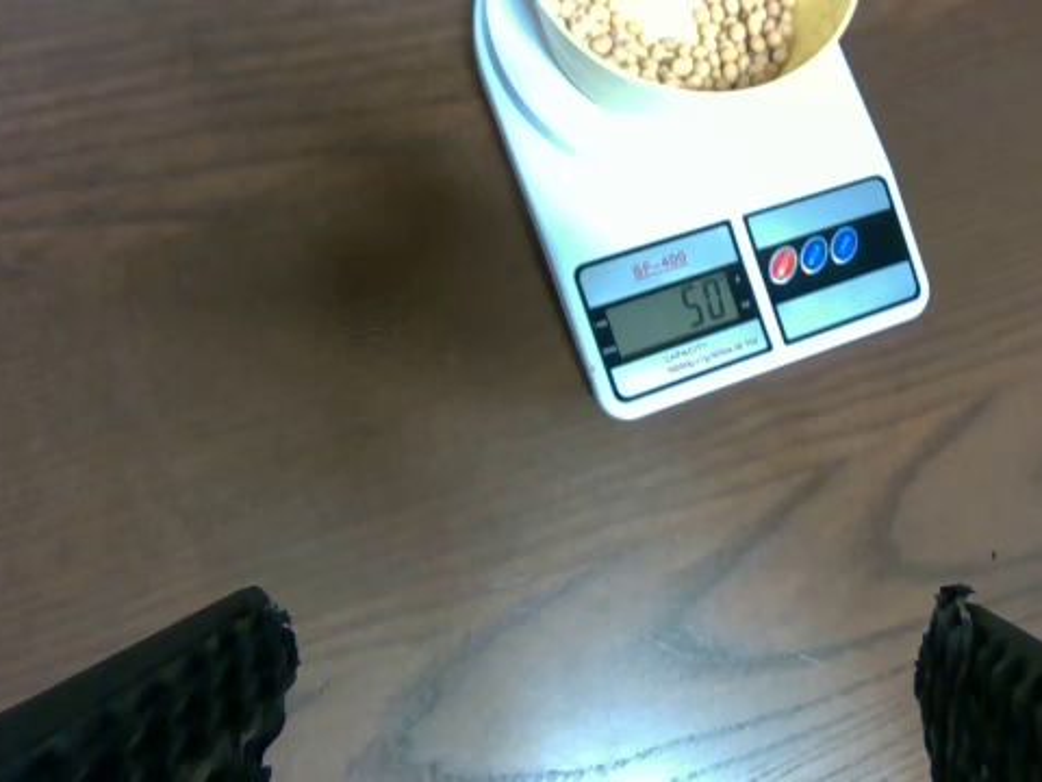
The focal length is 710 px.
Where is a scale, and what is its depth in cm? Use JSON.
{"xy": [719, 209], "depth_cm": 28.2}
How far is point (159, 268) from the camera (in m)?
0.267
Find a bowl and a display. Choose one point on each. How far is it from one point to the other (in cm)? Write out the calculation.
Bowl: pixel (626, 94), depth ≈ 23.5 cm
Display: pixel (680, 311), depth ≈ 27.7 cm
Difference in the image plane ≈ 7.1 cm
Depth difference = 27.7 - 23.5 = 4.2 cm
Distance = √(difference in the image plane² + depth difference²) = √(7.1² + 4.2²) = 8.2 cm
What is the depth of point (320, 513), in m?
0.262
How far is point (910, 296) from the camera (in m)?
0.296
